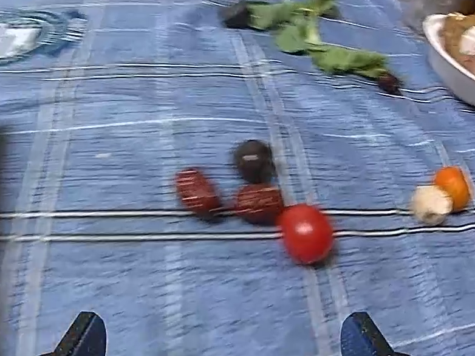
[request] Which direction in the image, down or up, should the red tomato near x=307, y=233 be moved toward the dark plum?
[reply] Up.
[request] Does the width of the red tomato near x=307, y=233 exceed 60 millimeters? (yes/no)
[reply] No.
